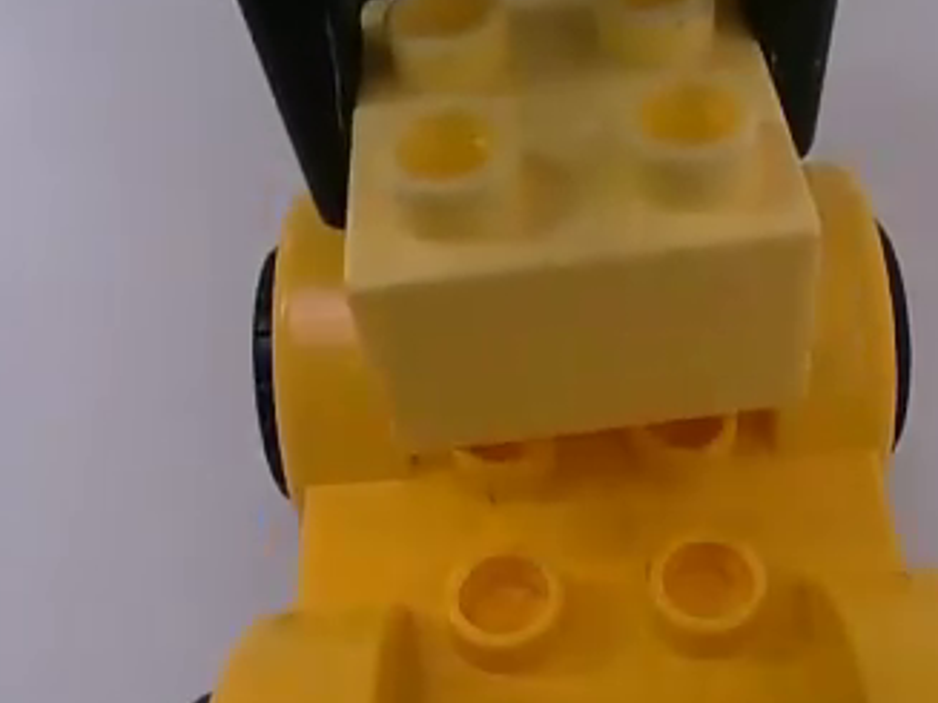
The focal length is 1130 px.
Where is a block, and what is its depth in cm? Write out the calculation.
Pixel: (583, 213)
Opposite edges: (349, 226), (802, 169)
Size in the image = sqrt((802 - 349)**2 + (226 - 169)**2) = 457 px
Actual size ~ 3.2 cm
Depth = focal length * actual size / size in the image = 1130 * 3.2 / 457 = 7.9 cm
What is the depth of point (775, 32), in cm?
8.9
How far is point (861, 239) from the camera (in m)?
0.105
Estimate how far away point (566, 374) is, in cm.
8.6
